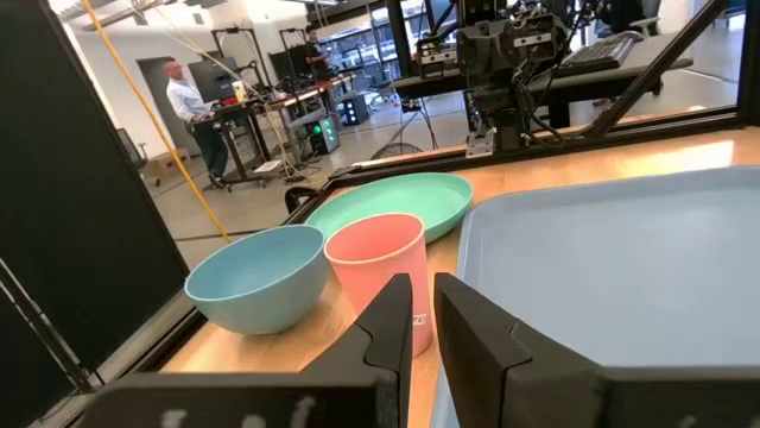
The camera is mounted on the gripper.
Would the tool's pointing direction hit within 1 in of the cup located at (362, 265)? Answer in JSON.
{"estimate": false}
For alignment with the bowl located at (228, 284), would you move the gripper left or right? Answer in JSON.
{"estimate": "left"}
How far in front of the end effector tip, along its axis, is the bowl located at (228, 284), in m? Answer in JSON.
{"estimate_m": 0.291}
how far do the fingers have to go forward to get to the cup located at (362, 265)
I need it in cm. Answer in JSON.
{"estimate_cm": 14.7}
